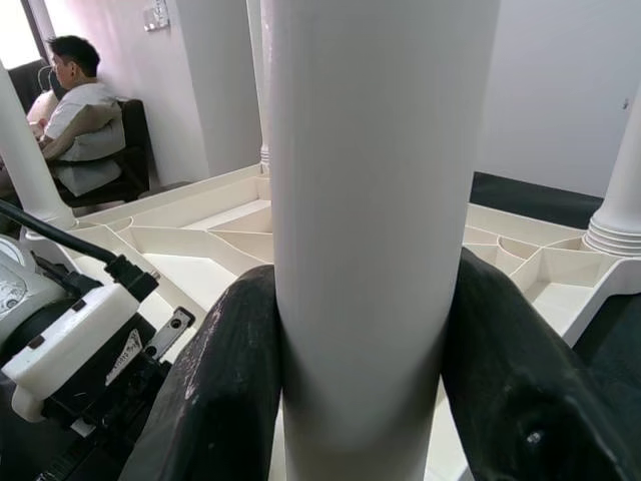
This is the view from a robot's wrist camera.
Input: Of the two, point (108, 365) and point (329, 323), which one is farther back?
Output: point (108, 365)
Input: point (362, 334) or point (78, 356) nearer to camera
Output: point (362, 334)
Input: What's the camera depth reading for point (303, 362)?
Output: about 70 millimetres
Input: Say the depth of point (470, 153).
Output: about 63 millimetres
